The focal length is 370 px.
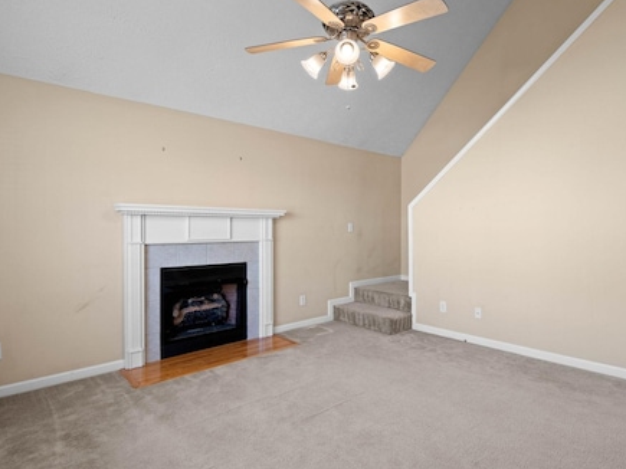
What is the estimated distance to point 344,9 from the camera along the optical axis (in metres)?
2.02

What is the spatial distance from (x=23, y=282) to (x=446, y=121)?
538cm

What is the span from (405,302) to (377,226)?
1.48 m

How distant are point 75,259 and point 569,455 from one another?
12.9 feet

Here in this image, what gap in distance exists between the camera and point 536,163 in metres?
3.55

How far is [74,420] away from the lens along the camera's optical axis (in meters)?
2.75

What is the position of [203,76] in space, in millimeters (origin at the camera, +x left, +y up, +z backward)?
(1038, 1532, -3661)

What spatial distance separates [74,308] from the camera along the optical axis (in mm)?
3446

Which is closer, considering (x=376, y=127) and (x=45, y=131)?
(x=45, y=131)

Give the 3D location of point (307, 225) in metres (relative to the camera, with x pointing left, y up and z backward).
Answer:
(0.05, 0.13, -5.03)

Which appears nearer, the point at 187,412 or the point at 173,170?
the point at 187,412

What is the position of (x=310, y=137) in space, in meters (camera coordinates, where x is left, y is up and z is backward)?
(0.01, 1.32, -5.00)

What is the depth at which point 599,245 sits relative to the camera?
3142 mm

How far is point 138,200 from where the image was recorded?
3.74 m

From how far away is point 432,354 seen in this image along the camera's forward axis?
3794 mm

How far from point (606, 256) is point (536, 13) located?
3211 mm

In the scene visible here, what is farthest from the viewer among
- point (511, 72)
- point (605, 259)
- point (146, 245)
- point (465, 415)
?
point (511, 72)

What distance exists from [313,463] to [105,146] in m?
3.17

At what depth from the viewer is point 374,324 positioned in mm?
4708

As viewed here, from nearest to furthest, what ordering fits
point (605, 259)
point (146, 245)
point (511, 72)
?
point (605, 259), point (146, 245), point (511, 72)

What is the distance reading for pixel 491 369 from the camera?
3360 millimetres

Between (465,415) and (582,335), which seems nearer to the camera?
(465,415)

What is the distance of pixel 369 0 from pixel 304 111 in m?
1.40
